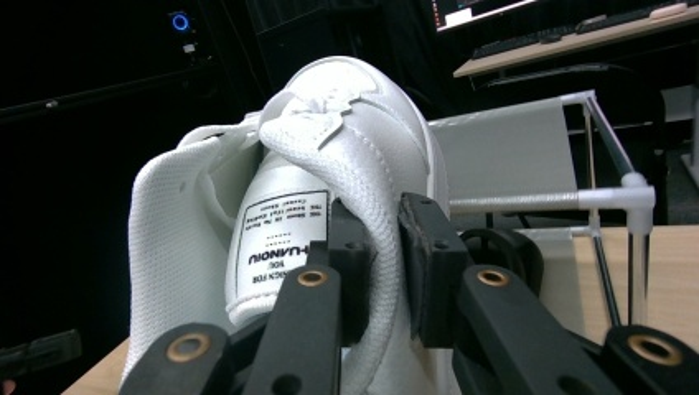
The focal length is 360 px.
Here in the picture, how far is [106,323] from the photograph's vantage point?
1204mm

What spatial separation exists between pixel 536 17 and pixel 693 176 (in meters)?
1.00

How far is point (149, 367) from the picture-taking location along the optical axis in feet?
0.17

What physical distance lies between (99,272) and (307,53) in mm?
1254

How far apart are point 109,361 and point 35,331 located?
30.65 inches

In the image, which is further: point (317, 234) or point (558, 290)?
point (558, 290)

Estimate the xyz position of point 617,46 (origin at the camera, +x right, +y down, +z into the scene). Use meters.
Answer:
(1.172, -0.658, 1.553)

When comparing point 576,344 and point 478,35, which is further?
point 478,35

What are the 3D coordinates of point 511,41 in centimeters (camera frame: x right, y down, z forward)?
(76.8, -73.3, 167.9)

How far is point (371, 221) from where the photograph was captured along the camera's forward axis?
0.09 meters

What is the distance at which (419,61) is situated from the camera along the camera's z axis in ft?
6.79

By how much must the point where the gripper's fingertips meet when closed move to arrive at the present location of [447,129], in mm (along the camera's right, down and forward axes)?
(116, -93, 342)

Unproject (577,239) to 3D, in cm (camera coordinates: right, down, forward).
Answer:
(29.6, 5.5, 46.1)

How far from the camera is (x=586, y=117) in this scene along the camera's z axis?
416 millimetres

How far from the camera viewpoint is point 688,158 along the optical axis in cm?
164.7

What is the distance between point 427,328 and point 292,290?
0.104 feet

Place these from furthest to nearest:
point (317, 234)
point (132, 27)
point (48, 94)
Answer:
1. point (132, 27)
2. point (48, 94)
3. point (317, 234)

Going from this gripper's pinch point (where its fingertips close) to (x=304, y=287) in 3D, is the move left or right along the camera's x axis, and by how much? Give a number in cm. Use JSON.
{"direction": "left", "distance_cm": 1.7}

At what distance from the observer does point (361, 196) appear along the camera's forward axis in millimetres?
90

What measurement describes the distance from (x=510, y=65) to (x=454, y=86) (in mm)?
652

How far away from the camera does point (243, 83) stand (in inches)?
63.56

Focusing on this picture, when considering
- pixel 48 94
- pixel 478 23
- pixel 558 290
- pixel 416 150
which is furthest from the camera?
pixel 478 23

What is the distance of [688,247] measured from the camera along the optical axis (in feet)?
1.31

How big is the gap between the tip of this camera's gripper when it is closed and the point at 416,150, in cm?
4.7

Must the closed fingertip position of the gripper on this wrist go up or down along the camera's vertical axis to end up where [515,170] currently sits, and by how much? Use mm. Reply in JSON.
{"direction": "up", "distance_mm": 28}

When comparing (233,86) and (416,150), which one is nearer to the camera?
(416,150)

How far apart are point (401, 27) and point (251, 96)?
960 millimetres
